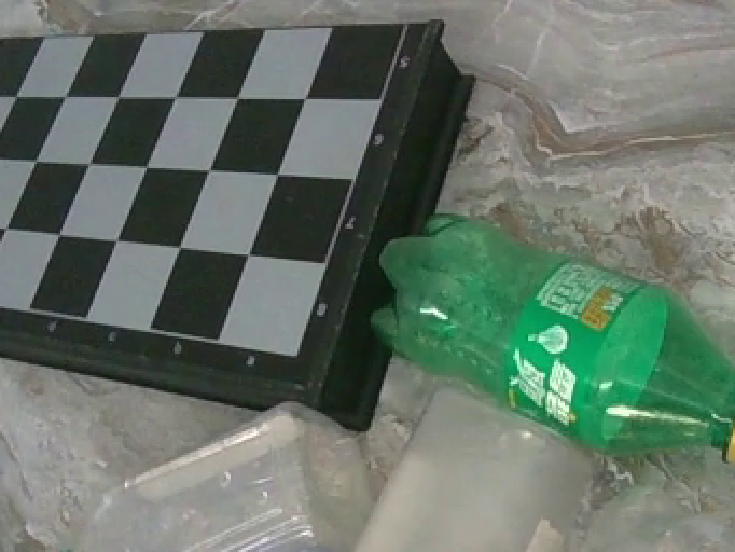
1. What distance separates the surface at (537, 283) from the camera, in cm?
28
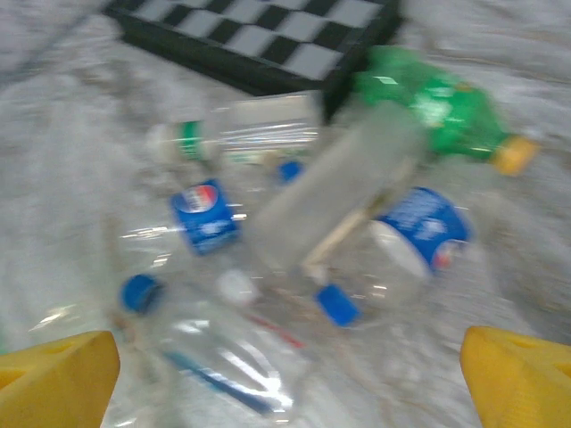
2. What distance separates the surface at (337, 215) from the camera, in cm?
25
